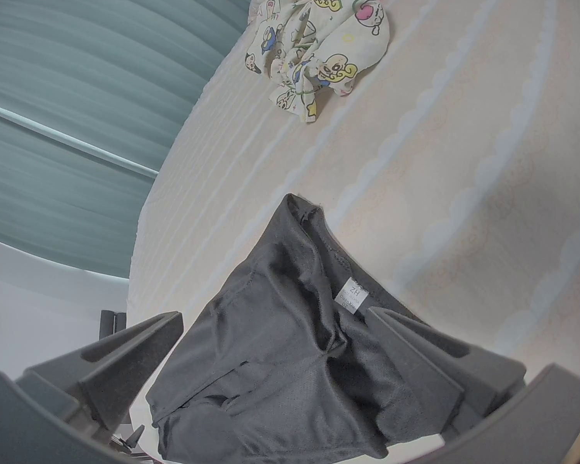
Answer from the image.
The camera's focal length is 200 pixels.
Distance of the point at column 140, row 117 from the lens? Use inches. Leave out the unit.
41.6
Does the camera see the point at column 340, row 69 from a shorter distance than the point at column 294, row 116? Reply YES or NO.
YES
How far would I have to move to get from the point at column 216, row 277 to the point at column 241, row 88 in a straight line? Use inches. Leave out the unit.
18.9
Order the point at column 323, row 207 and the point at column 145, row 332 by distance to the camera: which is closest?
point at column 145, row 332
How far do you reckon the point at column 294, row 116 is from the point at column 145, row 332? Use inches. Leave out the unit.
11.2
